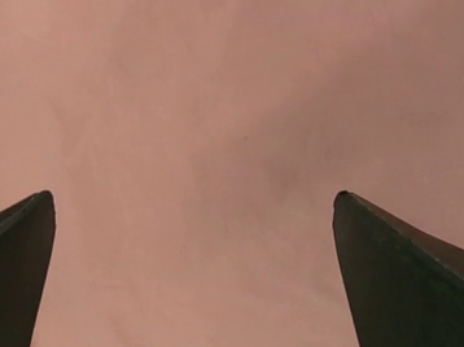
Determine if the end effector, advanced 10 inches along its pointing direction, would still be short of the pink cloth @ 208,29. No.
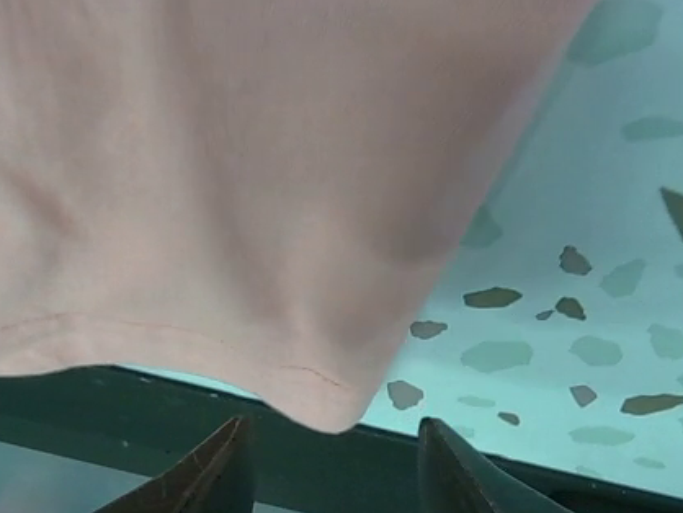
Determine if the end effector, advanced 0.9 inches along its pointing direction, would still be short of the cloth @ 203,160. Yes.
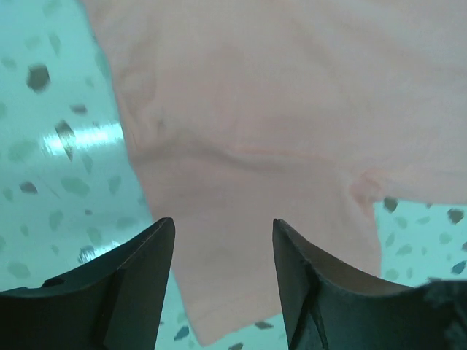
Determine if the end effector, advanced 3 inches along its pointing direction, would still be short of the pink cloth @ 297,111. Yes.
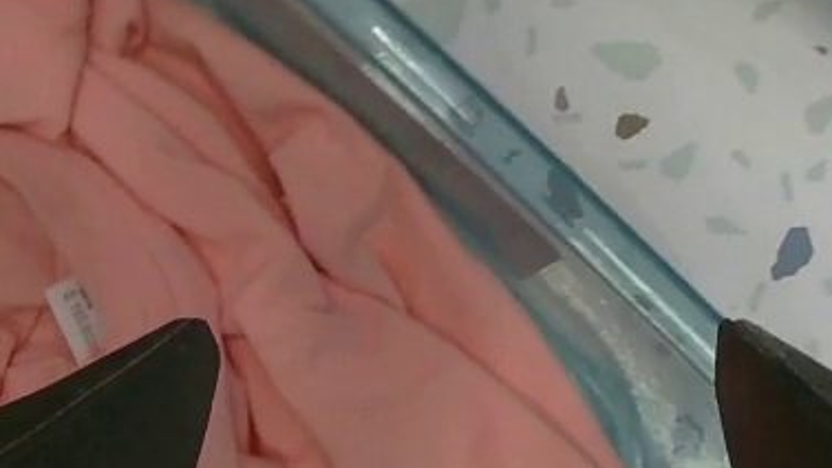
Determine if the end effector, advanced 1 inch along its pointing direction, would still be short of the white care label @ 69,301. Yes.
